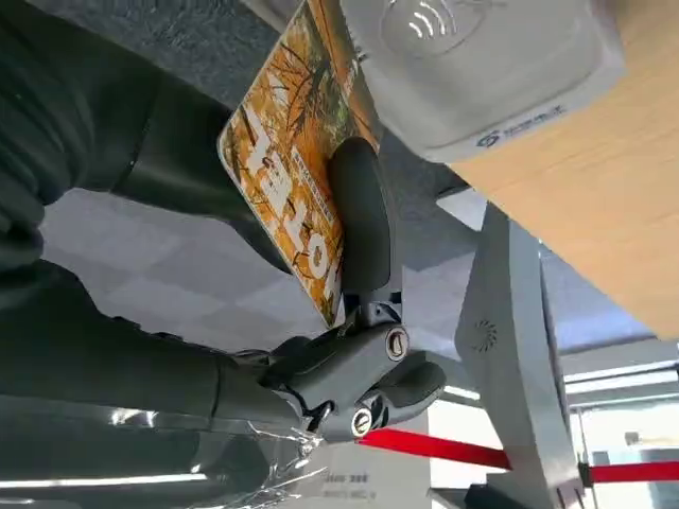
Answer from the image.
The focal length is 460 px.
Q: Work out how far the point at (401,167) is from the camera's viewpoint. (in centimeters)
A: 142.4 cm
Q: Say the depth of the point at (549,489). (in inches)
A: 39.0 in
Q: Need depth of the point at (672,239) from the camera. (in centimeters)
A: 30.8 cm
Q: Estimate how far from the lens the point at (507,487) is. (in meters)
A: 1.057 m
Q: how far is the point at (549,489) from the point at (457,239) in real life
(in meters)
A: 1.006 m
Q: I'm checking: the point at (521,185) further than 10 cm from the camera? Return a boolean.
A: true
